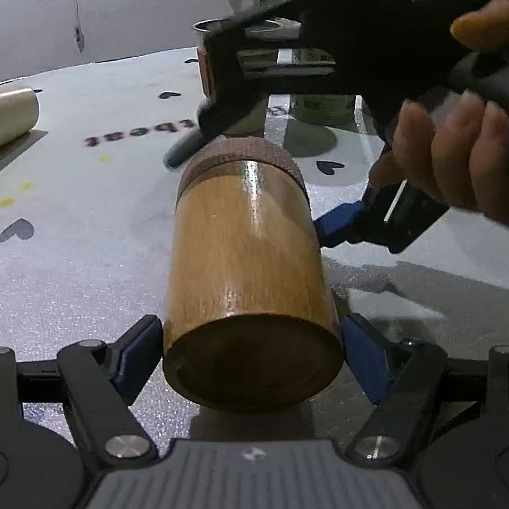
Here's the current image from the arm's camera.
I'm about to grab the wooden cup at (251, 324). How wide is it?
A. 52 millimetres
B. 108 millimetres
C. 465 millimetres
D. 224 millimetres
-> A
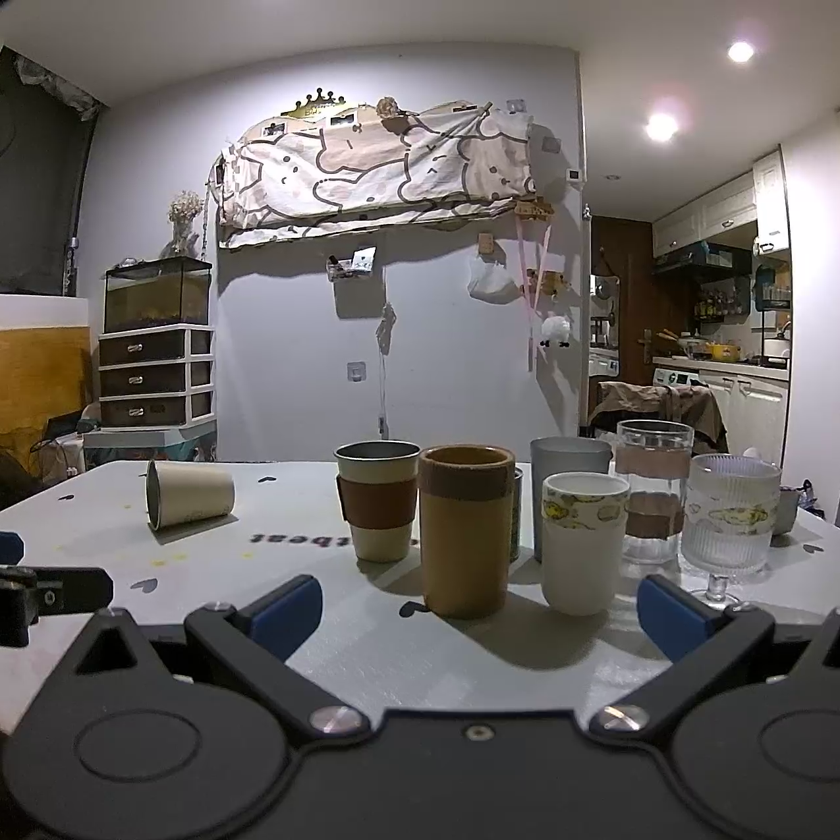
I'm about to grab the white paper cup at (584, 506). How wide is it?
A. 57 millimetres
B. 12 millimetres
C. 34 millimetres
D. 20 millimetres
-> A
